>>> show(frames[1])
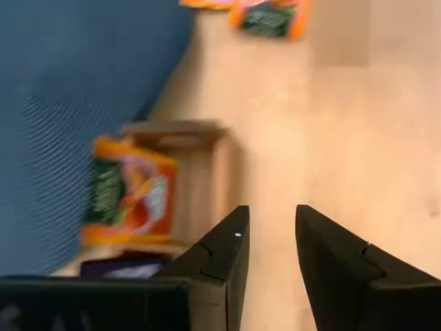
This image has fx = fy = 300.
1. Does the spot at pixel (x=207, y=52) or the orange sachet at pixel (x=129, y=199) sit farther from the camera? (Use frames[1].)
the spot at pixel (x=207, y=52)
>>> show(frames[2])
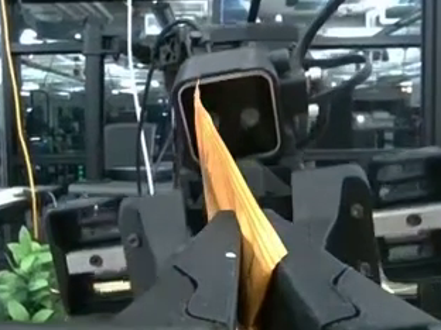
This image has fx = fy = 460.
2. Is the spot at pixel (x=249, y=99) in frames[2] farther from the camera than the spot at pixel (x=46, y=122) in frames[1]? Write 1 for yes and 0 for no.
0
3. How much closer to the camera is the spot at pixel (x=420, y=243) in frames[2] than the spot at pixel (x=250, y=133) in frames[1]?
3.8 centimeters
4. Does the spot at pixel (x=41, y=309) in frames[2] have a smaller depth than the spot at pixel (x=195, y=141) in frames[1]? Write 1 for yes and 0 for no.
0
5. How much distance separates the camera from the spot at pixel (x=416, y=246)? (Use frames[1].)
about 19.9 centimeters
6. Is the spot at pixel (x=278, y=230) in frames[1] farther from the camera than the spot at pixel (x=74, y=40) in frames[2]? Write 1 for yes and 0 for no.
0
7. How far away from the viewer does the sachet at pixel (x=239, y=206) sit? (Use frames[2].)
about 10.3 centimeters
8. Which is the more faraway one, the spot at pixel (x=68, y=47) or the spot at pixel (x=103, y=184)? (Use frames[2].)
the spot at pixel (x=68, y=47)
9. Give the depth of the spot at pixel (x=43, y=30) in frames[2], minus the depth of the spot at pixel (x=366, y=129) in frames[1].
297.1 centimeters
